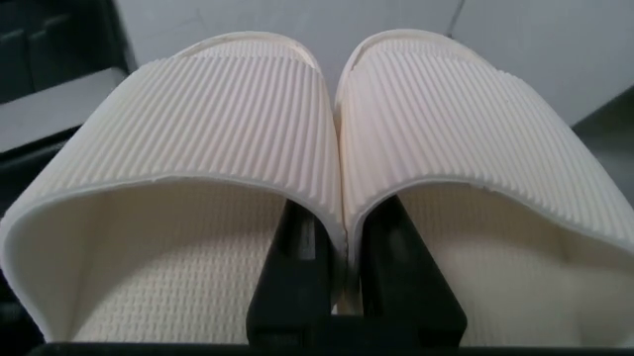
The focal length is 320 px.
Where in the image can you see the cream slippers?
(238, 119)

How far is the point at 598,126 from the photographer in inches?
19.53
